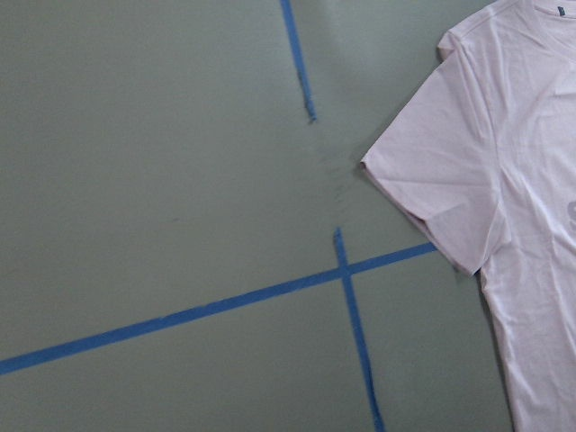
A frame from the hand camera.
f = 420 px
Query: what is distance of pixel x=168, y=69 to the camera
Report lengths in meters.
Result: That's 0.372 m.
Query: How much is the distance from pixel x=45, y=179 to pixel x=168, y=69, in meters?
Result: Roughly 0.139 m.
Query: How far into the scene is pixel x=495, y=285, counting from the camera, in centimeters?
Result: Roughly 45.0 cm from the viewpoint.
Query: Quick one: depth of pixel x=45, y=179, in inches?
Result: Looks like 13.0 in.
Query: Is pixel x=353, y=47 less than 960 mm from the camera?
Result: Yes.
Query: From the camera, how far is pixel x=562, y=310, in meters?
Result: That's 0.474 m.
